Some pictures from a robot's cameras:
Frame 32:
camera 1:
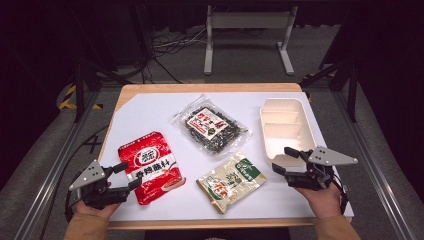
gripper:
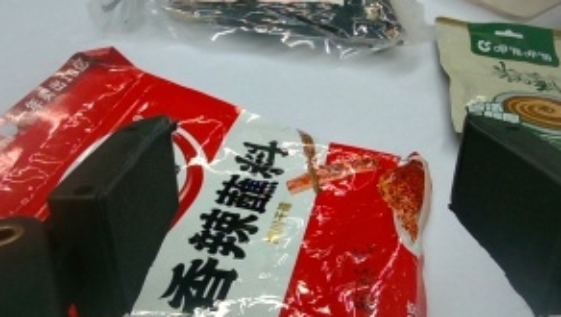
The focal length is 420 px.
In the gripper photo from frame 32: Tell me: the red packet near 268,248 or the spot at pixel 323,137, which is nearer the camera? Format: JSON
{"value": "red packet near 268,248"}
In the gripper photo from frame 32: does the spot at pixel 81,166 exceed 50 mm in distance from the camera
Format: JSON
{"value": true}
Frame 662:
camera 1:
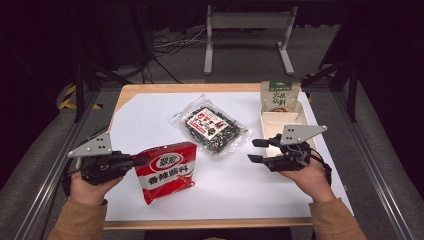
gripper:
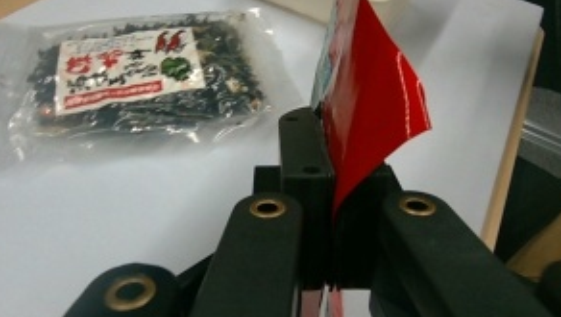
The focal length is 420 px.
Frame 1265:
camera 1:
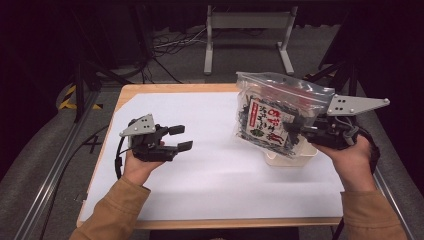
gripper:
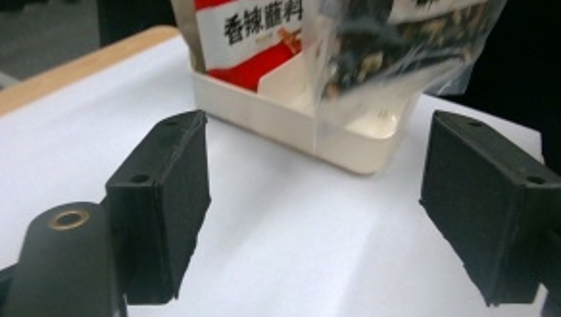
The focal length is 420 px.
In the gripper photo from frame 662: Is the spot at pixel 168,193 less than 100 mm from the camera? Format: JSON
{"value": false}
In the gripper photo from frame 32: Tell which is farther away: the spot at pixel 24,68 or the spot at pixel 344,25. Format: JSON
{"value": "spot at pixel 344,25"}
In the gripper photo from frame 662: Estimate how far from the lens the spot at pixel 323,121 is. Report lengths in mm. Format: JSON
{"value_mm": 107}
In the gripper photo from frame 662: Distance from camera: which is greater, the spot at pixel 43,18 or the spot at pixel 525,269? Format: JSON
{"value": "spot at pixel 43,18"}
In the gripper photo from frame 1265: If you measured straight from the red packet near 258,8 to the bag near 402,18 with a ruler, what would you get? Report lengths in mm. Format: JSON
{"value_mm": 207}
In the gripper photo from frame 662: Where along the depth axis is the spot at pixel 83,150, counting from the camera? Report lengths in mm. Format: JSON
{"value_mm": 332}
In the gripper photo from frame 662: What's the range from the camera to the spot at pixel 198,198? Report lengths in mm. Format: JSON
{"value_mm": 310}
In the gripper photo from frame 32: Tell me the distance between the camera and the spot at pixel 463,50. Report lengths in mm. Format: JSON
{"value_mm": 347}
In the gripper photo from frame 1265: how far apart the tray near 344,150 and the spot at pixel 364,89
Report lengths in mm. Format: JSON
{"value_mm": 127}
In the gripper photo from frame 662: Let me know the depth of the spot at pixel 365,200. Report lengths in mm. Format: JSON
{"value_mm": 87}
